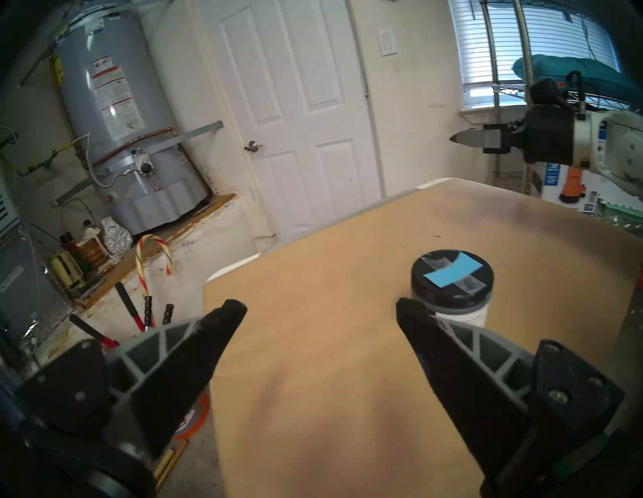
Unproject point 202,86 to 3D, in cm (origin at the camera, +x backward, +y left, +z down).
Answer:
(-133.2, 70.8, -97.3)

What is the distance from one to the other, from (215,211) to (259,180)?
35.6 cm

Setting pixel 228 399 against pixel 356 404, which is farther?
pixel 228 399

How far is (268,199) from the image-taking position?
167.6 centimetres

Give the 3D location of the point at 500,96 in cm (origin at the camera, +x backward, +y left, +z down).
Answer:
(-83.8, -73.0, -61.3)

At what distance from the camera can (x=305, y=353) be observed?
26.7cm

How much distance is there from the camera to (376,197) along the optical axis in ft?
4.55

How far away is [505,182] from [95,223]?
219.5 centimetres

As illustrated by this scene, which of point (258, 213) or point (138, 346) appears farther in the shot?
point (258, 213)

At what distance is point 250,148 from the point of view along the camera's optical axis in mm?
1474

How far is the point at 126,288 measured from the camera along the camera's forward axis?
96.5 cm

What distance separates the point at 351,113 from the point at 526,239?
108.2 centimetres

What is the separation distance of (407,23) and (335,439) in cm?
131.5

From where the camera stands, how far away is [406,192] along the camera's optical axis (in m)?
0.57

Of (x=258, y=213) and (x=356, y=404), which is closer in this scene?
(x=356, y=404)

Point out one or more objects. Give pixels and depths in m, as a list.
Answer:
- jar (452,288): 0.196 m

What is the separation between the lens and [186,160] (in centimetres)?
145.8

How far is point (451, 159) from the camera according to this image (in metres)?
1.09
